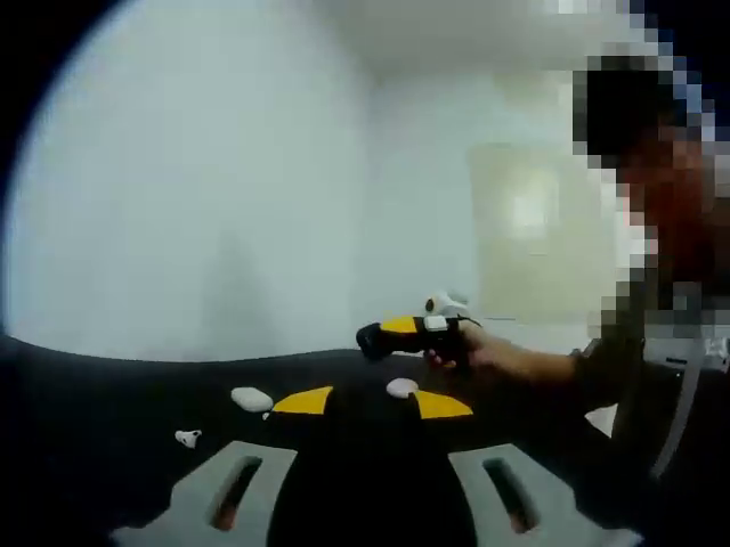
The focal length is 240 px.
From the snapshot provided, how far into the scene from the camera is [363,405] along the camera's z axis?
1.048 feet

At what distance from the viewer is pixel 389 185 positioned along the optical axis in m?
1.04

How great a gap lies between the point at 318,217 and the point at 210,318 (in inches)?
20.02

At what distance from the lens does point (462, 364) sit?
0.35 metres

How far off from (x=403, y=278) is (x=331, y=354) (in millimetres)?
408

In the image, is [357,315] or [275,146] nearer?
[275,146]

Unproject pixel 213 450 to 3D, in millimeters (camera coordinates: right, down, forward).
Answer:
(-137, 147, 134)

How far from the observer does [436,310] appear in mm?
402

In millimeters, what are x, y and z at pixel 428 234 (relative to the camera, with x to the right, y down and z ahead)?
(222, -186, 924)

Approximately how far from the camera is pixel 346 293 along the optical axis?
38.31 inches

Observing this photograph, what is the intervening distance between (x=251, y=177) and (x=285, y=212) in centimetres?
16.2

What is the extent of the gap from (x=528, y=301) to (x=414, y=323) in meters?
0.63

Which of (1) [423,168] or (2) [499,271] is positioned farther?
(1) [423,168]

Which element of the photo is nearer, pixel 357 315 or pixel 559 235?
pixel 559 235

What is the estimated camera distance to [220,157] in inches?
17.52

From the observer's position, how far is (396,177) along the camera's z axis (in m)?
1.02

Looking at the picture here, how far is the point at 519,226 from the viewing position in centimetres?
76.0
